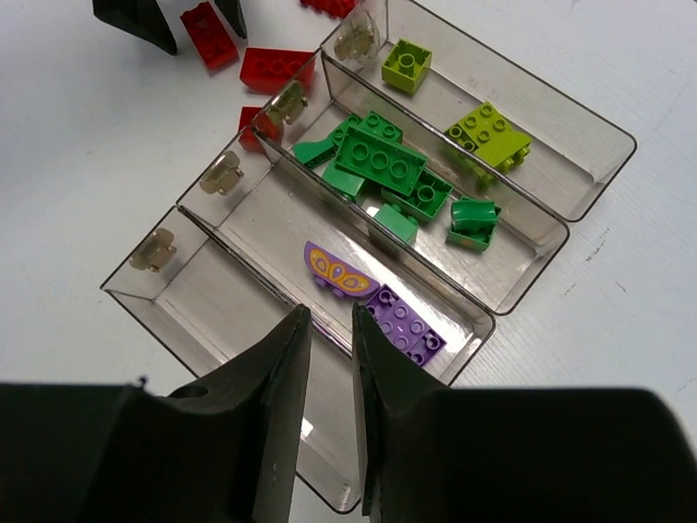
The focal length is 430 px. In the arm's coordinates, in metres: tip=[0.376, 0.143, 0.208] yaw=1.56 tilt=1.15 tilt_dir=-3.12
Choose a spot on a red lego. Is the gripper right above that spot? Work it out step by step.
Red lego: pixel (214, 44)
Going straight down, the gripper lands at: (360, 351)
Error right in the image ≈ -0.134 m
Error up in the image ≈ 0.278 m
Image right, in the arm's axes = (cos(yaw), sin(yaw)) = (cos(1.56), sin(1.56)) = (0.011, 1.000)
Image up, in the arm's axes = (-sin(yaw), cos(yaw)) = (-1.000, 0.011)
Move = error right × image right + error up × image up = -0.134 × (0.011, 1.000) + 0.278 × (-1.000, 0.011) = (-0.279, -0.131) m
Goal = tip + move = (0.376, 0.143) + (-0.279, -0.131) = (0.097, 0.012) m
Length of the move = √((-0.279)² + (-0.131)²) = 0.308 m
Lined up (within 0.02 m)? 0.308 ≥ 0.02, so no
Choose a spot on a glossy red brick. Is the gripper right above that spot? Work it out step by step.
Glossy red brick: pixel (251, 142)
Going straight down, the gripper lands at: (360, 351)
Error right in the image ≈ -0.081 m
Error up in the image ≈ 0.154 m
Image right, in the arm's axes = (cos(yaw), sin(yaw)) = (cos(1.56), sin(1.56)) = (0.011, 1.000)
Image up, in the arm's axes = (-sin(yaw), cos(yaw)) = (-1.000, 0.011)
Move = error right × image right + error up × image up = -0.081 × (0.011, 1.000) + 0.154 × (-1.000, 0.011) = (-0.155, -0.079) m
Goal = tip + move = (0.376, 0.143) + (-0.155, -0.079) = (0.221, 0.064) m
Length of the move = √((-0.155)² + (-0.079)²) = 0.174 m
Lined up (within 0.02 m)? 0.174 ≥ 0.02, so no
